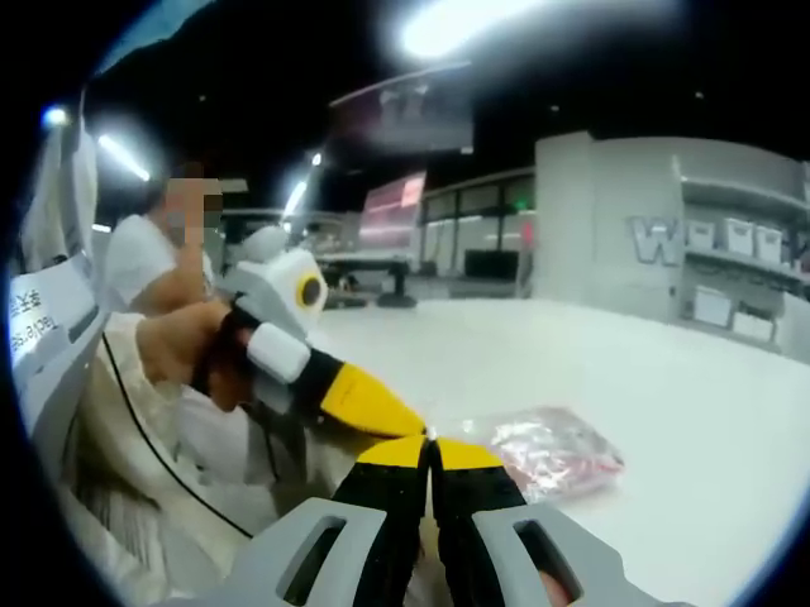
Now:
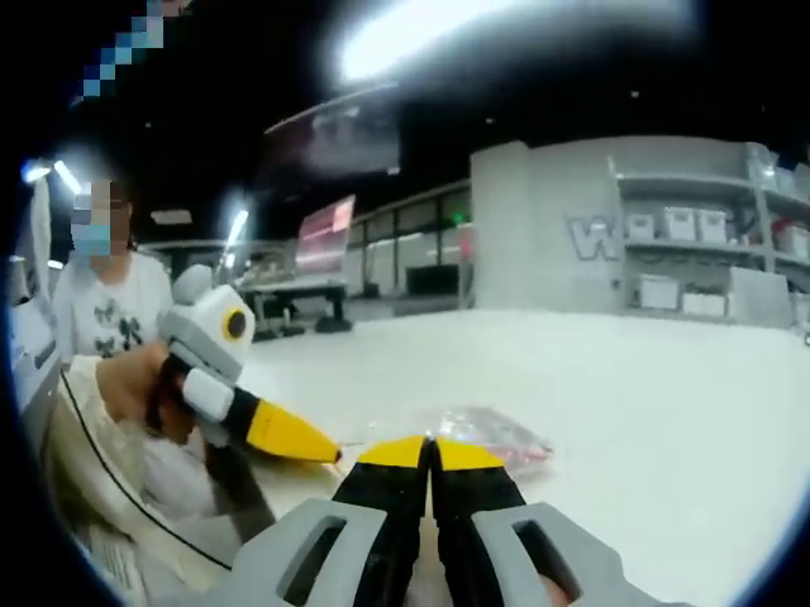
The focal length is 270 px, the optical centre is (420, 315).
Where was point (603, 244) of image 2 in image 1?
[662, 249]
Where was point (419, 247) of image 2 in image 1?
[479, 230]
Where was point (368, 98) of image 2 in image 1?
[438, 76]
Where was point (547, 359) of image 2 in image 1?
[609, 361]
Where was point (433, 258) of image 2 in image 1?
[493, 243]
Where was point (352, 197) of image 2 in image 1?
[422, 174]
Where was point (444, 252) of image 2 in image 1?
[505, 238]
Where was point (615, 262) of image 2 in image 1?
[674, 268]
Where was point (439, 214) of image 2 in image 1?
[502, 199]
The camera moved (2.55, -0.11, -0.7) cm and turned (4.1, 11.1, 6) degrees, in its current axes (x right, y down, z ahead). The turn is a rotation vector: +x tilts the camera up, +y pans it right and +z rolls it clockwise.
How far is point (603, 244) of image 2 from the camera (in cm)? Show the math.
In image 1: (662, 249)
Lens distortion: too large to triangulate
Estimated depth ~ 219.2 cm
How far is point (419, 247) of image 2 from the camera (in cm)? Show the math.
In image 1: (479, 230)
Lens distortion: small
Corrected for the turn = (479, 230) rotated by (-4.1, -11.1, -6) degrees = (417, 250)
Disparity in y = 250 - 247 = 3 px, too small to triangulate
Estimated depth ~ 418.5 cm
